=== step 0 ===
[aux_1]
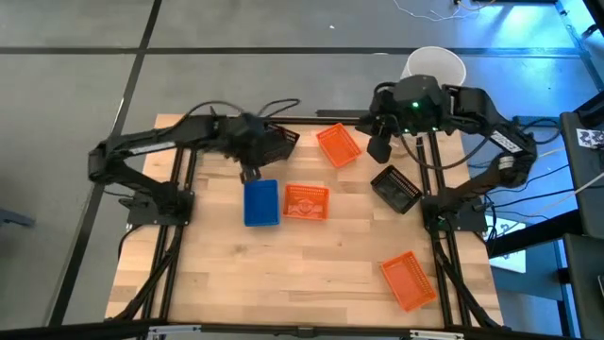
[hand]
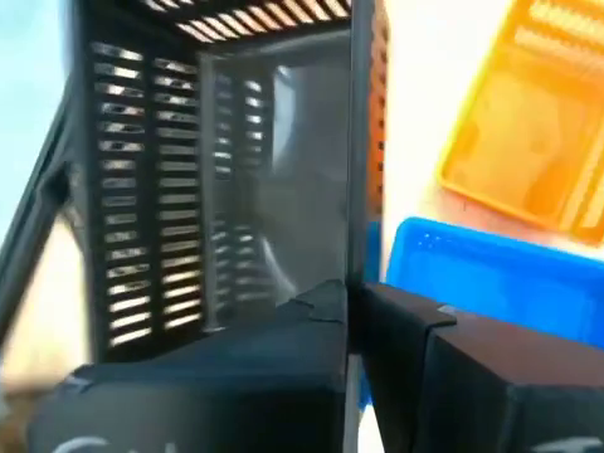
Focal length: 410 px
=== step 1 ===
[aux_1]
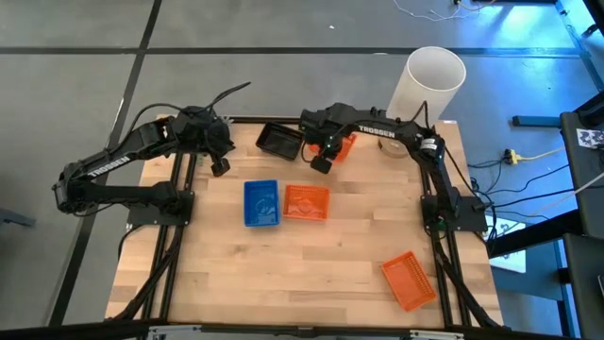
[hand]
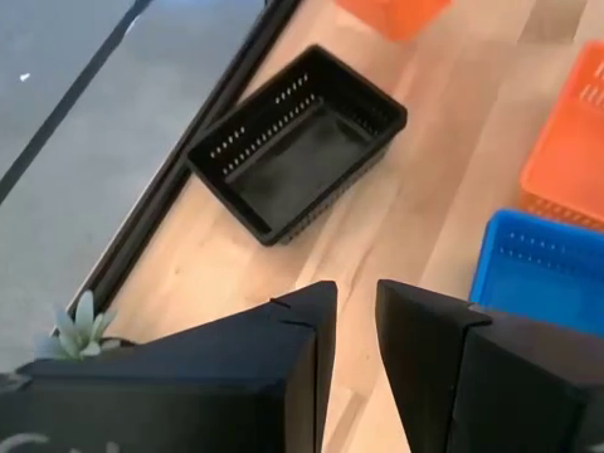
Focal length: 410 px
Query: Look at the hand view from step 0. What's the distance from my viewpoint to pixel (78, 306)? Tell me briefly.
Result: From the lens, pixel (78, 306) is about 34.0 cm away.
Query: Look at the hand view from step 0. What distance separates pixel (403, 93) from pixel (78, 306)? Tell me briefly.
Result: Pixel (403, 93) and pixel (78, 306) sit about 31.5 cm from each other.
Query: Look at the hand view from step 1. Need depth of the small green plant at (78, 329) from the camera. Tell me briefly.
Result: Looking through the camera, the small green plant at (78, 329) is about 28.1 cm away.
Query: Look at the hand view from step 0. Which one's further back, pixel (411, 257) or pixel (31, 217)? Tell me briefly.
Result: Between pixel (411, 257) and pixel (31, 217), the greater distance from the camera belongs to pixel (31, 217).
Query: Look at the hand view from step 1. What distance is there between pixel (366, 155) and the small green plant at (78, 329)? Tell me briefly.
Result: The real-world distance between pixel (366, 155) and the small green plant at (78, 329) is approximately 24.0 cm.
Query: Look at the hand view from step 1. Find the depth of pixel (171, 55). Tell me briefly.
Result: Along the camera's viewing axis, pixel (171, 55) is 176.3 cm out.
